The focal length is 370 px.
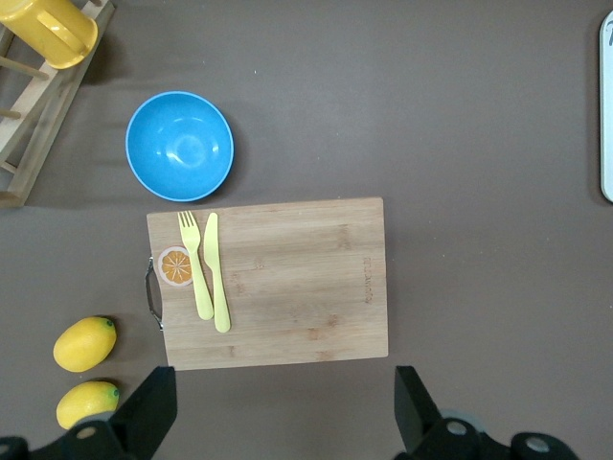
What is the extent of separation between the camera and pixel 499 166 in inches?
20.58

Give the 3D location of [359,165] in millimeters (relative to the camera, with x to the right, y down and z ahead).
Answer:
(70, -96, 521)

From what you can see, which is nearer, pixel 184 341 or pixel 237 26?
pixel 237 26

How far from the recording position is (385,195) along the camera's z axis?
52.7 centimetres

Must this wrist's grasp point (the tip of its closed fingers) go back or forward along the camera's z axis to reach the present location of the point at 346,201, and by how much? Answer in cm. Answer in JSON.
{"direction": "forward", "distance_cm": 35.0}

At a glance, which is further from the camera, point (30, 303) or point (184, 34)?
point (30, 303)

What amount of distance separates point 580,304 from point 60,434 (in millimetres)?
830

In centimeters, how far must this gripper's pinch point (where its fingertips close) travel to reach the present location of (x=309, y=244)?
36.2

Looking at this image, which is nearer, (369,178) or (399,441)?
(369,178)

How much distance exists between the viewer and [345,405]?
1.895 ft

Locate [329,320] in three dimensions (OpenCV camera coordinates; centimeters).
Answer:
(2.8, 12.6, 54.1)

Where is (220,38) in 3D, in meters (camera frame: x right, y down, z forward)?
(-0.119, -0.261, 0.493)

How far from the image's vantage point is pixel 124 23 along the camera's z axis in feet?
1.60

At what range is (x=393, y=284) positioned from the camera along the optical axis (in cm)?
54.8

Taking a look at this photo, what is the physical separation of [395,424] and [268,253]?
0.34 metres

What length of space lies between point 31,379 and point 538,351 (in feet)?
2.57

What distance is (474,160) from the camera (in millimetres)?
521

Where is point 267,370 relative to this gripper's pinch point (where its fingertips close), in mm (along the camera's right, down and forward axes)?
(-54, 146, 403)

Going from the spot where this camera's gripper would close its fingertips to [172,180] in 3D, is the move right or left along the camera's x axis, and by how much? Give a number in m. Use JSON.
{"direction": "left", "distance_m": 0.172}

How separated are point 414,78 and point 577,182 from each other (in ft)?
0.92

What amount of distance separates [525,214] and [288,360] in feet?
1.33

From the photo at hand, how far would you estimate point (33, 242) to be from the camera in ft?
1.75

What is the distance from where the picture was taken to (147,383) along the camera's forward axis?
13.3 cm

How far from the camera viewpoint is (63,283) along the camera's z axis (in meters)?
0.54

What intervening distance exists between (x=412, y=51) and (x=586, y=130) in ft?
0.89

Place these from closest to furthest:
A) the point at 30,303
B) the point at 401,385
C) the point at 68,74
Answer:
the point at 401,385
the point at 68,74
the point at 30,303

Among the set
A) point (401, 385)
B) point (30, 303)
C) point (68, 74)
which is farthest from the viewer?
point (30, 303)
